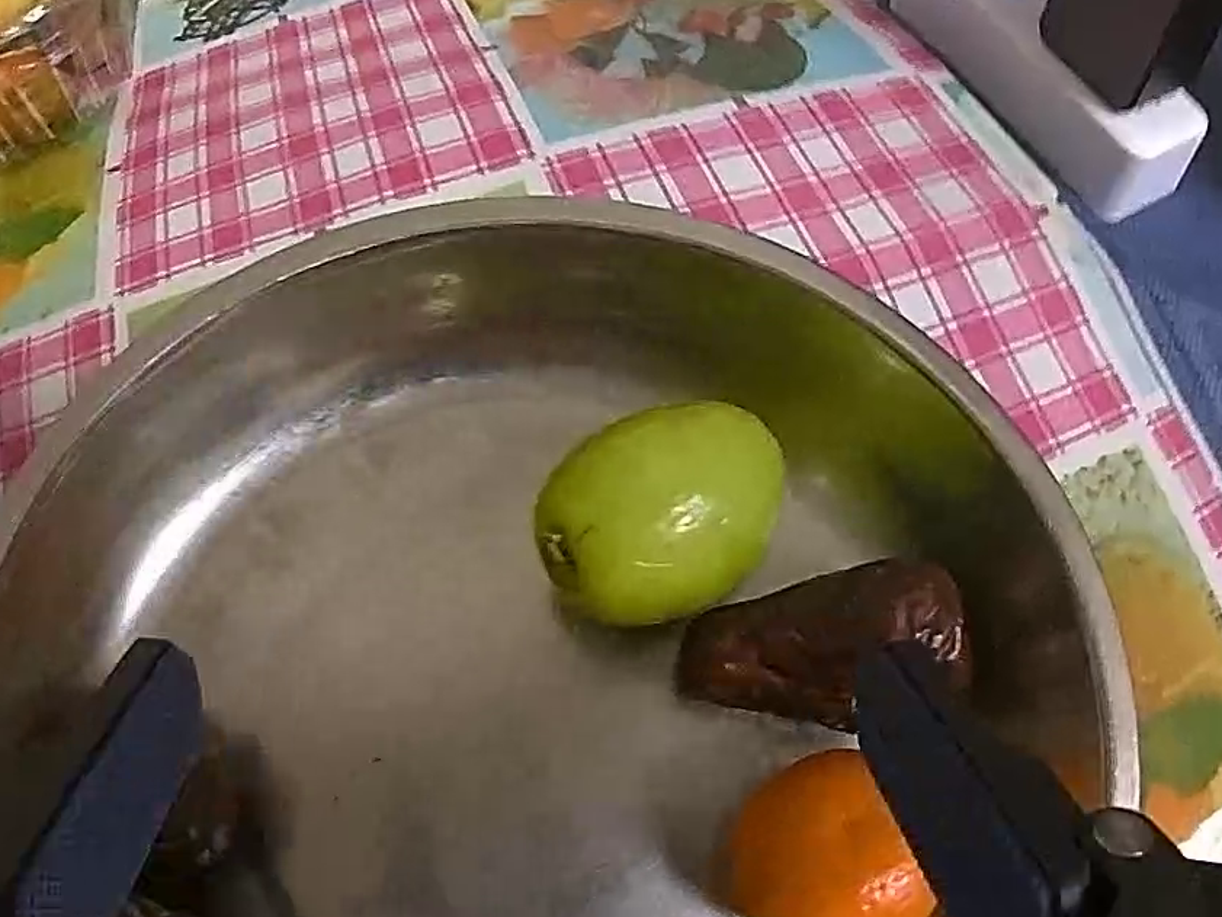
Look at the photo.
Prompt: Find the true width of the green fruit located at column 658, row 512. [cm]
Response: About 4.8 cm

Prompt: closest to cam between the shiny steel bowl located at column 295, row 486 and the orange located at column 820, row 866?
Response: The orange

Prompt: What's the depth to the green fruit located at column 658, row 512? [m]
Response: About 0.154 m

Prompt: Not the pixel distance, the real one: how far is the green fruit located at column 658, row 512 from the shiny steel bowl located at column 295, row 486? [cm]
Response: About 8.8 cm

